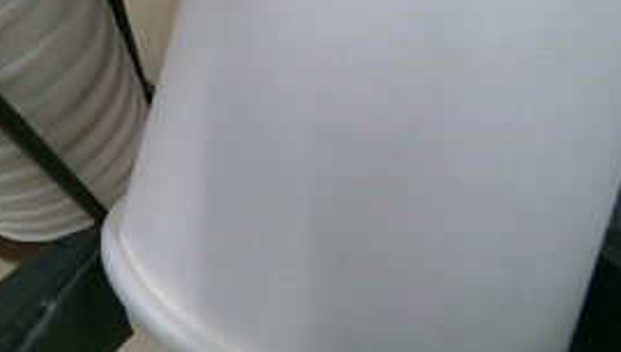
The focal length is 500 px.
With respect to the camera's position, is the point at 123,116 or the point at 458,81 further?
the point at 123,116

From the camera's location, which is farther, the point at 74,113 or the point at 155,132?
the point at 74,113

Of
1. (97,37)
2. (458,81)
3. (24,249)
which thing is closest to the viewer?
(458,81)

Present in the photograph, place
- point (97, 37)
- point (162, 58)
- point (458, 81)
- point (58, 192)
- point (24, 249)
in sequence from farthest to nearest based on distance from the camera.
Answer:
point (162, 58)
point (24, 249)
point (58, 192)
point (97, 37)
point (458, 81)

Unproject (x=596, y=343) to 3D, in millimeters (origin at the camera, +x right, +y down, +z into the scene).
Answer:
(43, 25, 74)

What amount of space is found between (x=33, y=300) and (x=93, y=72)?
112 millimetres

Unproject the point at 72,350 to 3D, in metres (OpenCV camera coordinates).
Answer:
(-0.032, 0.024, 0.064)

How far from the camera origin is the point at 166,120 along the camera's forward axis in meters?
0.064

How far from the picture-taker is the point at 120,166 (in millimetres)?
195

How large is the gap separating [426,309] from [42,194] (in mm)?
159

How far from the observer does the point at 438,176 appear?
52 mm

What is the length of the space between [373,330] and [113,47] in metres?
0.151

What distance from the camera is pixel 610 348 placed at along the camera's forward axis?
7.2 cm

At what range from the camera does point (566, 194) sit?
2.22 inches

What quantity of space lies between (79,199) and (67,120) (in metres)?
0.035

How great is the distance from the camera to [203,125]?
0.058 meters

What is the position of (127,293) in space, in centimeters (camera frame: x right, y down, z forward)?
(-2.4, 1.5, 6.2)

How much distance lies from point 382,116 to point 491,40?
1.3 cm

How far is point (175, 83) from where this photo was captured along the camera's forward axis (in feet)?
0.210

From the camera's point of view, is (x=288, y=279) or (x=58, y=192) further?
(x=58, y=192)

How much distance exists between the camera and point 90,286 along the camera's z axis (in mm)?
70

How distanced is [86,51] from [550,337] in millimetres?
142

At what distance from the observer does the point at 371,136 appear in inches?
2.06
